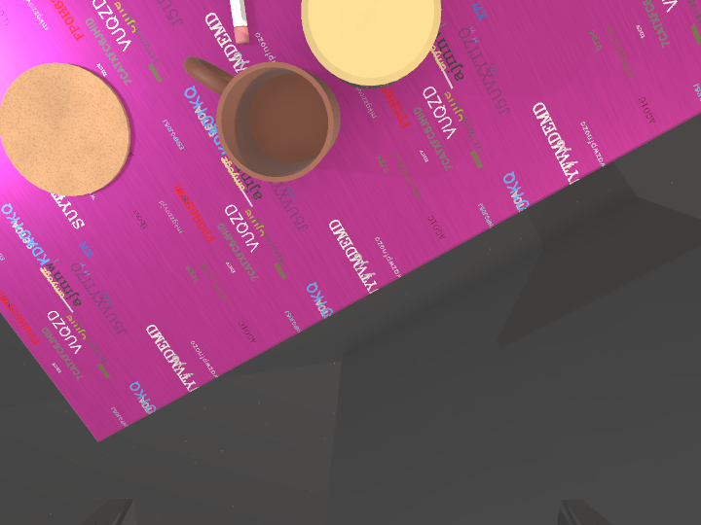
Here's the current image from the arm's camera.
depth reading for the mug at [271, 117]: 44 cm.
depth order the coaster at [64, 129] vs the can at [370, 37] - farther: The coaster.
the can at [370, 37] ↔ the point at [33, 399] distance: 150 cm.
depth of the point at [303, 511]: 159 cm.
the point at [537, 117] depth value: 44 cm.
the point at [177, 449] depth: 155 cm.
